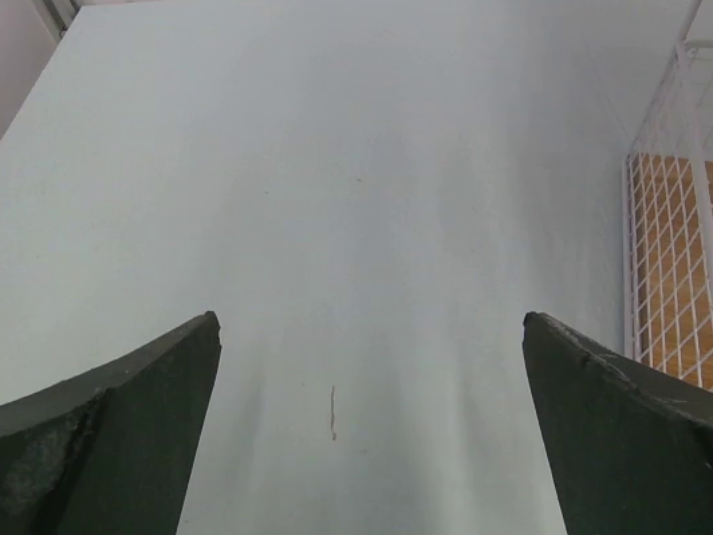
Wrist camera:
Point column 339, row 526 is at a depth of 21.7 centimetres.
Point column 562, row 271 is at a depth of 27.4 centimetres.
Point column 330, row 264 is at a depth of 29.5 centimetres.
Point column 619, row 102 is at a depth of 35.0 centimetres.
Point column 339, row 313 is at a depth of 27.6 centimetres.
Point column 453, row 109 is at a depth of 36.1 centimetres.
